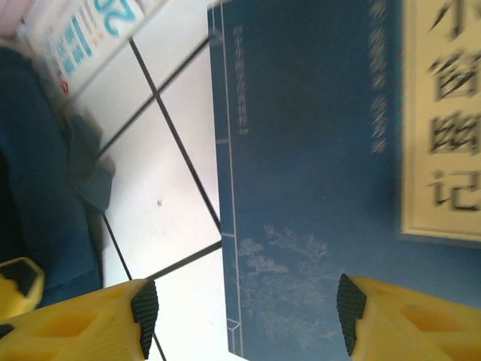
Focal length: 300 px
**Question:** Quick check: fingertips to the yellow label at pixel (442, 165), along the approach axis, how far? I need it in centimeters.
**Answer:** Around 2.6 centimeters to go.

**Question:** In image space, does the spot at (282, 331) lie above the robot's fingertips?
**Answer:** Nope.

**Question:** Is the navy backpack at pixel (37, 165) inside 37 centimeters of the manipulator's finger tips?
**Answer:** yep

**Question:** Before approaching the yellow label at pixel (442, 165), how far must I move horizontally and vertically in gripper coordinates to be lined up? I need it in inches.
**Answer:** It's 2.7 inches to the right and 1.3 inches up in the gripper's frame.

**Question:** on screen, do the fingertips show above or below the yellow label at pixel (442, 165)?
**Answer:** The fingertips appear below the yellow label at pixel (442, 165) in the picture.

